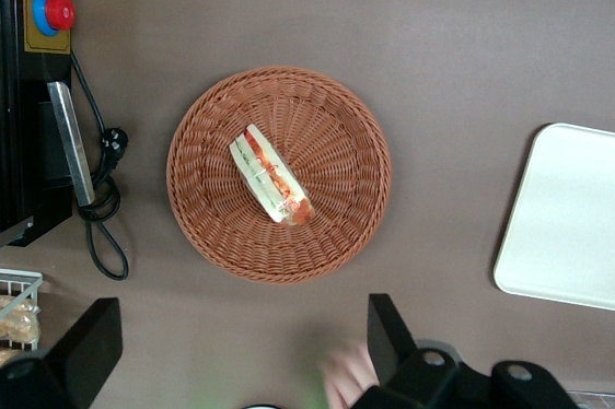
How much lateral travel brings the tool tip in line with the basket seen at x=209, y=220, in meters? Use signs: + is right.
-0.112
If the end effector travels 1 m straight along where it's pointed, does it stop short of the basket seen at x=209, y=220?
No
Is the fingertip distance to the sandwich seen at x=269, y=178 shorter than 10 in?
No
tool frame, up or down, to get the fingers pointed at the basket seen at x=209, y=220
down
